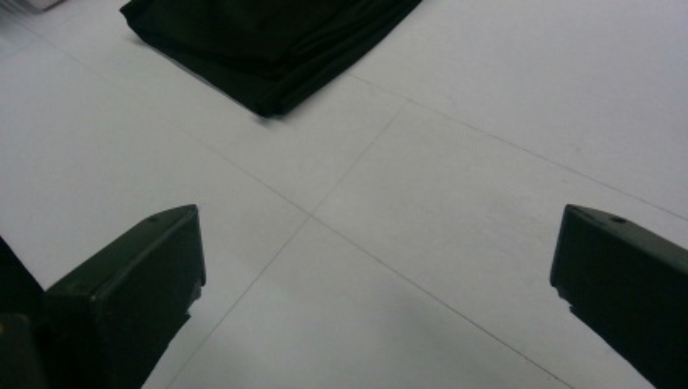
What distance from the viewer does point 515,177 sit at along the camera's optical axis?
175 millimetres

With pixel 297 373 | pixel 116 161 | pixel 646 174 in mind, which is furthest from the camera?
pixel 116 161

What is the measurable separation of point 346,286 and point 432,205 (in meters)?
0.057

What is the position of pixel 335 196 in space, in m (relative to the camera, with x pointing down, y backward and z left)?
(0.001, -0.181, 0.004)

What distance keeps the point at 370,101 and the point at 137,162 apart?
14.5cm

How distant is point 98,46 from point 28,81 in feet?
0.183

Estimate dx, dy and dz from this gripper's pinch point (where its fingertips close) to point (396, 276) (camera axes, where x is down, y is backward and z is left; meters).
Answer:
(0.028, -0.044, -0.015)

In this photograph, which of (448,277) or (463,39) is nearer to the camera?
(448,277)

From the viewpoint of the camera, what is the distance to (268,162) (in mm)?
197

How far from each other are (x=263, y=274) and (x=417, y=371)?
7.8 centimetres

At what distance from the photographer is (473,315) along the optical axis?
0.145 m

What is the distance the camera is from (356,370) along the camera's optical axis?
0.457 feet

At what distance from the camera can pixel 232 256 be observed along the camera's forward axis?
0.171 m

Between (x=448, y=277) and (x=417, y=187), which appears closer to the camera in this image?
(x=448, y=277)

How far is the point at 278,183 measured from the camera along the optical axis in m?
0.189

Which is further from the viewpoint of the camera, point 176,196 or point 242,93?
point 242,93

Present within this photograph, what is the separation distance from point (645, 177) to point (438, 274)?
112 mm

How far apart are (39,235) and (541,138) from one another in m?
0.276

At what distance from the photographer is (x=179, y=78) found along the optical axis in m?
0.244

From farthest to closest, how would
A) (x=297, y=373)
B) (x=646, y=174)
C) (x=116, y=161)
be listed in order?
(x=116, y=161)
(x=646, y=174)
(x=297, y=373)

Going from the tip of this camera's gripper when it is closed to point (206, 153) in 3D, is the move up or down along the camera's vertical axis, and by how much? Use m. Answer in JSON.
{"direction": "up", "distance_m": 0.033}

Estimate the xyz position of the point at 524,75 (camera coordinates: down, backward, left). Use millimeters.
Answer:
(-71, -208, -108)

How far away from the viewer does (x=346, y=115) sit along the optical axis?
0.682 feet

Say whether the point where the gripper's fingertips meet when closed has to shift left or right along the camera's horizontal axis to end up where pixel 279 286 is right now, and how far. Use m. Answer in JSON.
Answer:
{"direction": "left", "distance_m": 0.038}

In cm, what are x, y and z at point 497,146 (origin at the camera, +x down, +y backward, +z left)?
(-2.6, -18.5, -8.2)

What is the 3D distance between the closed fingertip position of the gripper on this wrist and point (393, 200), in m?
0.066

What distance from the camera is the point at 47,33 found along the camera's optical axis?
29.5 centimetres
